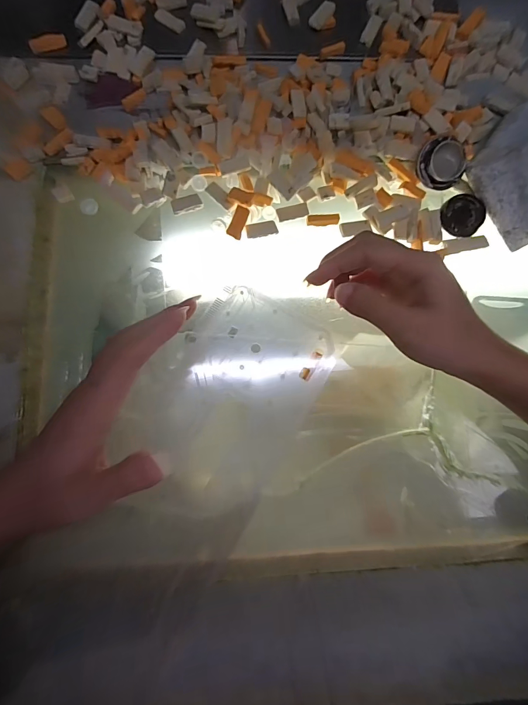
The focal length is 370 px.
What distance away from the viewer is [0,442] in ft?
0.779

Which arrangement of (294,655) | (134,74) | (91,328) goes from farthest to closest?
(134,74) → (91,328) → (294,655)

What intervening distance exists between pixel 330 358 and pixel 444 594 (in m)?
0.165

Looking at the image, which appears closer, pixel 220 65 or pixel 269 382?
pixel 269 382

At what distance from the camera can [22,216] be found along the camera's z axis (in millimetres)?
269

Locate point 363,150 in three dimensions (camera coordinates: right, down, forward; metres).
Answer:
(0.078, -0.158, 0.284)

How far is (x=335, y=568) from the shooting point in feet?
0.772

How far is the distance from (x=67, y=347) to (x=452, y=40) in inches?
15.37

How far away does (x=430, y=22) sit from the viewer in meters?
0.301

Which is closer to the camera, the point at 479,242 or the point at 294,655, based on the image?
the point at 294,655

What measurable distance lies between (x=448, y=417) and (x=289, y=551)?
5.56 inches

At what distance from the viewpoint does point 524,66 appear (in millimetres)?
295

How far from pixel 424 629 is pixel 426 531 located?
0.181ft

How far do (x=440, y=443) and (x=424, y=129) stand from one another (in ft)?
0.802

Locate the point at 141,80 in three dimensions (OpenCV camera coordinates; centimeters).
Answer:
(-9.8, -21.7, 29.0)

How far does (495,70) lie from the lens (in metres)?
0.303

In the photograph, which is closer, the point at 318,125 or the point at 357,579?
the point at 357,579

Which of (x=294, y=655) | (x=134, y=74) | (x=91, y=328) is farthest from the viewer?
(x=134, y=74)

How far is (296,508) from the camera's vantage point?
24.2 cm

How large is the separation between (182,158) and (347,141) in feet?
0.419

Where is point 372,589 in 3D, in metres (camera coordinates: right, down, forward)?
(0.069, 0.150, 0.234)

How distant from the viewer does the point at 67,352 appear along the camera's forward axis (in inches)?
10.15

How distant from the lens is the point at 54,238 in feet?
0.889
